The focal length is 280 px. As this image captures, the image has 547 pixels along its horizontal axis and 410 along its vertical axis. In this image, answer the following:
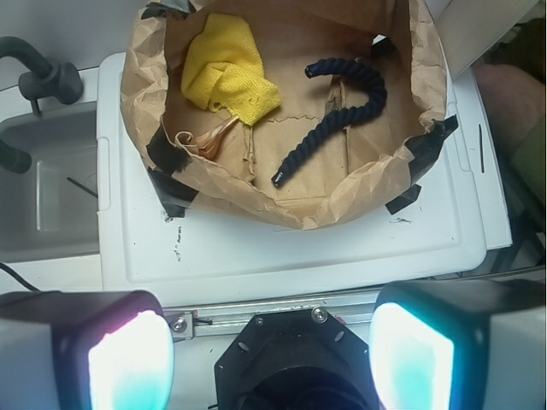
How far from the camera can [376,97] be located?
286 mm

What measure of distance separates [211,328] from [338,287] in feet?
0.47

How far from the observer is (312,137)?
0.951 ft

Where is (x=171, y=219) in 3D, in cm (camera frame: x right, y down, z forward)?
(-10.0, 1.2, 31.7)

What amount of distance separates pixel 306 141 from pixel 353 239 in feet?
0.39

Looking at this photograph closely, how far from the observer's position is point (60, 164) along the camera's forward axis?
41.2 cm

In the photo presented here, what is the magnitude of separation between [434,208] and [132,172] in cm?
34.8

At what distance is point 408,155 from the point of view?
0.604ft

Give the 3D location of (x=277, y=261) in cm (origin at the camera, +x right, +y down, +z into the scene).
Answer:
(1.9, 5.7, 30.6)

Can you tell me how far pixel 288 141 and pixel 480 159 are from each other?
228mm

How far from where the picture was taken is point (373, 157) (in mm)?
293

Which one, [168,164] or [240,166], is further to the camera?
[240,166]

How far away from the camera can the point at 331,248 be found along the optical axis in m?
0.31

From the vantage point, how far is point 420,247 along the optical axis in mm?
304

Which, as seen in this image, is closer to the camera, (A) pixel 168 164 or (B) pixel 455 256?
(A) pixel 168 164

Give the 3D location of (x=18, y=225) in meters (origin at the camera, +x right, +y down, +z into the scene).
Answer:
(-0.362, 0.025, 0.395)

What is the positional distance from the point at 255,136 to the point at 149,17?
141 mm

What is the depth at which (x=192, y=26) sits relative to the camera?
258mm

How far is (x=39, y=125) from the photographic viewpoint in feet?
1.34

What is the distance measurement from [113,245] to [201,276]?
11.0cm
